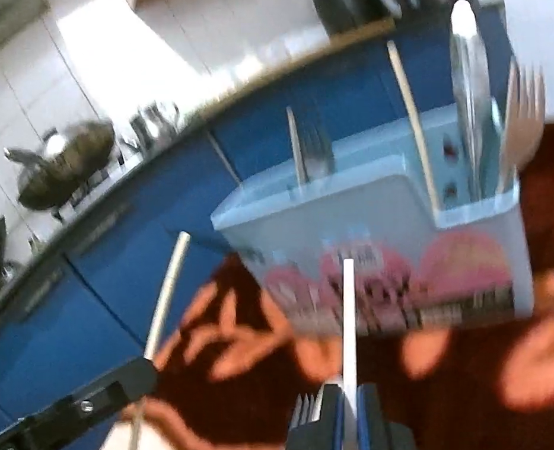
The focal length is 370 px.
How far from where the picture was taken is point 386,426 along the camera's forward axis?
0.085 m

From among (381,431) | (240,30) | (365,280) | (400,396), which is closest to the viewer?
(381,431)

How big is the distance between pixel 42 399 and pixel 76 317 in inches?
8.53

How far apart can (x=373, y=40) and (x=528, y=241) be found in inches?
32.69

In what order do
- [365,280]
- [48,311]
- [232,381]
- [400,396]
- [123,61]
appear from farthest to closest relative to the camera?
[123,61] → [48,311] → [232,381] → [365,280] → [400,396]

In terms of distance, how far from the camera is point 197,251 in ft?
2.504

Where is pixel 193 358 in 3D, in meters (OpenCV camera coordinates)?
(-0.086, 0.127, 0.337)

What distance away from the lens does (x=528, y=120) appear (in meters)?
0.141

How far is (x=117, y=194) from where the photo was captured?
681mm

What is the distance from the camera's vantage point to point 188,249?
755mm

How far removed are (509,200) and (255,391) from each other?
0.211m

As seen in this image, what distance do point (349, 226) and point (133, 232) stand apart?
0.606 m

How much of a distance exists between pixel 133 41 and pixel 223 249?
86.8 centimetres

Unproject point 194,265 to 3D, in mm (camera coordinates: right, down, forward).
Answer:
(-176, 80, 764)

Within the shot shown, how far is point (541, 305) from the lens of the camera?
0.185m

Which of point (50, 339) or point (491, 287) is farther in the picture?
point (50, 339)

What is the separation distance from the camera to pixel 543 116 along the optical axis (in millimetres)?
140

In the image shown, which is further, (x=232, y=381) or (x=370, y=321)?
(x=232, y=381)

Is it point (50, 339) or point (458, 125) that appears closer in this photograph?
point (458, 125)

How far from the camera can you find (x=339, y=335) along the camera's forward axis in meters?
0.252

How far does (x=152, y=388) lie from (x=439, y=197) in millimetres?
204

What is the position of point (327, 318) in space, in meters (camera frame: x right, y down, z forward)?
(0.035, 0.065, 0.249)

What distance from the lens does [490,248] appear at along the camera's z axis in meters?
0.167
